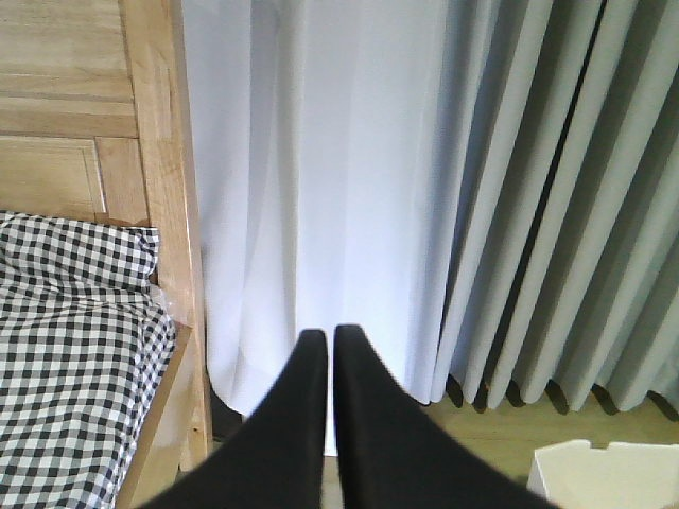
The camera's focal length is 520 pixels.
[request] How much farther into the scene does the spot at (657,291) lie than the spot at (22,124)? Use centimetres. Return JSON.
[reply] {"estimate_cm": 43.1}
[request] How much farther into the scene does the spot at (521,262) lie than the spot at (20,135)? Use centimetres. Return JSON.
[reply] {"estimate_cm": 36.4}
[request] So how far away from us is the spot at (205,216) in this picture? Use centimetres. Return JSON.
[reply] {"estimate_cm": 93.4}
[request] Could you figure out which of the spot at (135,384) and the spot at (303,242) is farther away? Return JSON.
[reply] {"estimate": "spot at (303,242)"}
